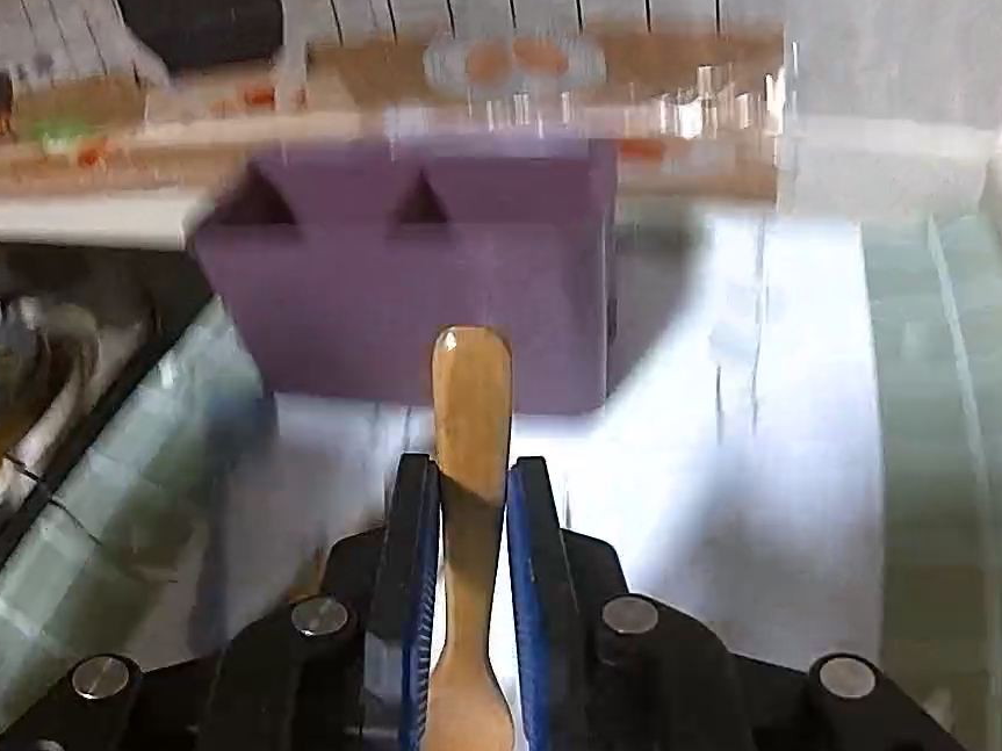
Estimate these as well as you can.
i want the purple divided holder @ (343, 258) where the wooden spoon @ (471, 368) is. how far left/right, up/down and forward/back in camera terms?
[a] 5 centimetres left, 3 centimetres up, 17 centimetres back
[b] 5 centimetres right, 3 centimetres up, 17 centimetres back
[c] 5 centimetres right, 3 centimetres down, 17 centimetres back
[d] 5 centimetres left, 3 centimetres down, 17 centimetres back
Answer: c
Based on the image, is the purple divided holder @ (343, 258) more than 8 centimetres across?
[a] Yes
[b] No
Answer: a
